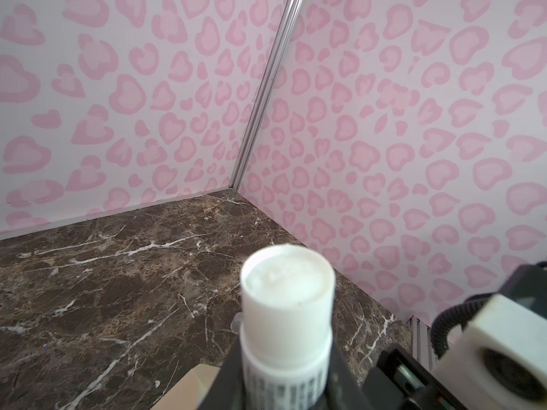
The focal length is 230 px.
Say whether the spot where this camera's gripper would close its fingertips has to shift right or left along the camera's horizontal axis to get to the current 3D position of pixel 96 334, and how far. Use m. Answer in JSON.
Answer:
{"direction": "left", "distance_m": 0.257}

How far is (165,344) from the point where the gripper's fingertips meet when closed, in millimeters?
44

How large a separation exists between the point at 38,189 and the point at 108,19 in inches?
12.15

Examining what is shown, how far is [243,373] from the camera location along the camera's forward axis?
2.44 inches

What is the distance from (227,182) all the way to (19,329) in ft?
2.054

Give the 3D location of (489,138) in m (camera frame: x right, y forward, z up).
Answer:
(0.509, 0.518, 0.145)

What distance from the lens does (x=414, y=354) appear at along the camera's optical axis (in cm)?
7.8

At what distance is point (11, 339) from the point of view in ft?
0.997

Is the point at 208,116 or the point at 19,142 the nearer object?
the point at 19,142

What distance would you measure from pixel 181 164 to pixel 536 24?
870 mm

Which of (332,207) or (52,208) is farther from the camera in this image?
(332,207)

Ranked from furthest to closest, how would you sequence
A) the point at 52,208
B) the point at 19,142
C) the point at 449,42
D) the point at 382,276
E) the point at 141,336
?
the point at 382,276 > the point at 449,42 > the point at 52,208 > the point at 19,142 > the point at 141,336

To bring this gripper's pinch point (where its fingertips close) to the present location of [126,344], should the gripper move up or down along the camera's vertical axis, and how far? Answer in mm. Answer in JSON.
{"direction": "down", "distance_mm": 140}

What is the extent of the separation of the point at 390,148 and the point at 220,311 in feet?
1.885

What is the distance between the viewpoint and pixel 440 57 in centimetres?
53.8

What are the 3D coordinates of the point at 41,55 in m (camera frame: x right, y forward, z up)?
(-0.349, 0.360, 0.211)

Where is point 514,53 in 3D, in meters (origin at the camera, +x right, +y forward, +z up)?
(0.522, 0.474, 0.306)

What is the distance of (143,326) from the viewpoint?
0.373 m

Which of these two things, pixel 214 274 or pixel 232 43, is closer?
pixel 214 274

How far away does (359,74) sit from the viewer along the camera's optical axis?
63.3cm

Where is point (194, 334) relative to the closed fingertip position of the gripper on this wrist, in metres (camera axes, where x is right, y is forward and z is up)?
(-0.134, 0.297, -0.152)

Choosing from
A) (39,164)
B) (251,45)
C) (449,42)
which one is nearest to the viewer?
(39,164)

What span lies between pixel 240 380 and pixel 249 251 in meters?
0.556

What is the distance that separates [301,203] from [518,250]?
571mm

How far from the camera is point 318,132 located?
72.1 centimetres

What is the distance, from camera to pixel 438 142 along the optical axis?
0.570m

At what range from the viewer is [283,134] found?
2.569ft
